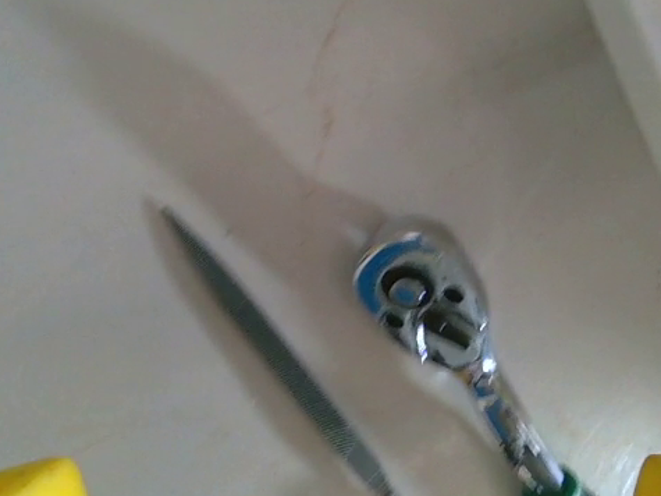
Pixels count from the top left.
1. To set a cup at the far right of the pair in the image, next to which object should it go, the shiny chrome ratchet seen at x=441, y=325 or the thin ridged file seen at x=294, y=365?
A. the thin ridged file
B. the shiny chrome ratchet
B
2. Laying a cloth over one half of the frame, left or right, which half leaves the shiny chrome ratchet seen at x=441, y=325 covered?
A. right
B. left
A
